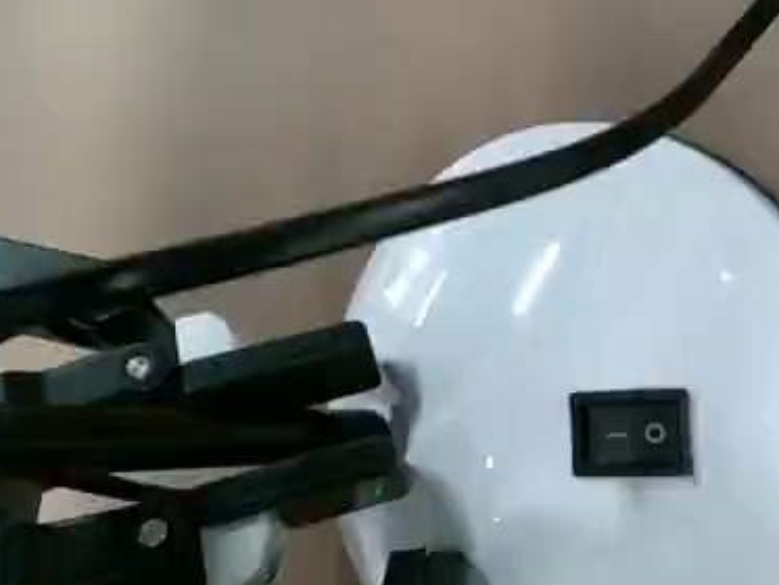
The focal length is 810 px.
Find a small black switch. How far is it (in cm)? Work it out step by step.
Position in the image: (631, 435)
Endpoints: (573, 437), (688, 431)
Apparent size = sqrt((688 - 573)^2 + (437 - 431)^2) = 115 px
Real size: about 2.4 cm
Depth = focal length * real size / apparent size = 810 * 2.4 / 115 = 16.9 cm
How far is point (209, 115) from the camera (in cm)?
29.5
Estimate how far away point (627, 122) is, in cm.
15.6
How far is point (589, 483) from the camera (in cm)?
16.6
